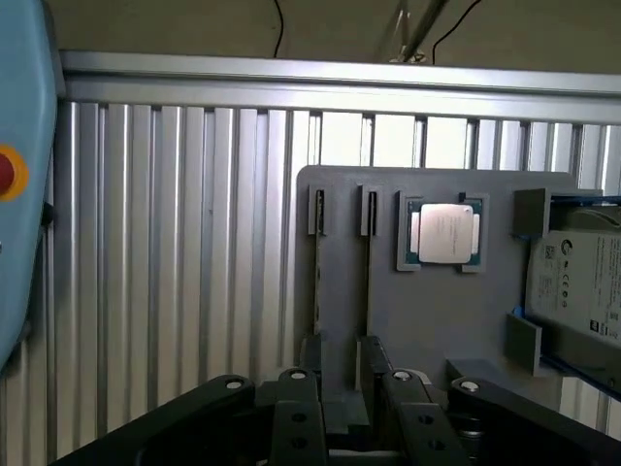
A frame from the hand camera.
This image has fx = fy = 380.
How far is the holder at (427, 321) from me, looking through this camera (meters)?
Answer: 0.289
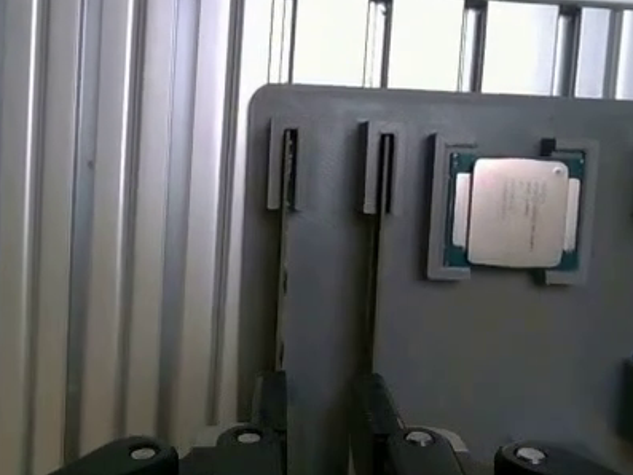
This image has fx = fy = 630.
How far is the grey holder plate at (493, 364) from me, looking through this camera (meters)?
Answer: 0.270
